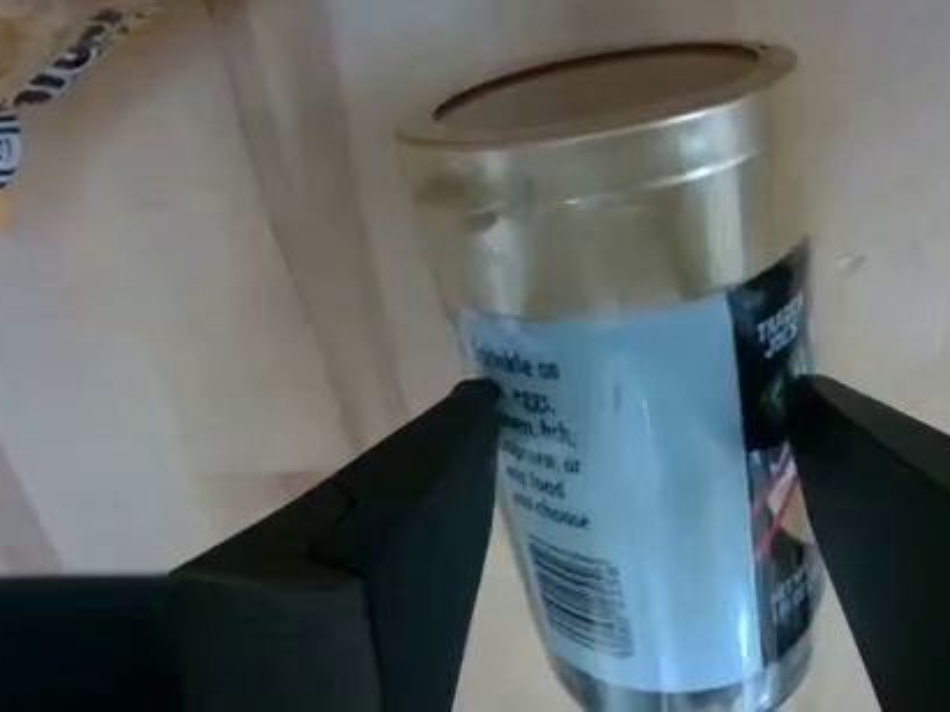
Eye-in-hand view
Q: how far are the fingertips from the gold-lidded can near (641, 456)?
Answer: 0.01m.
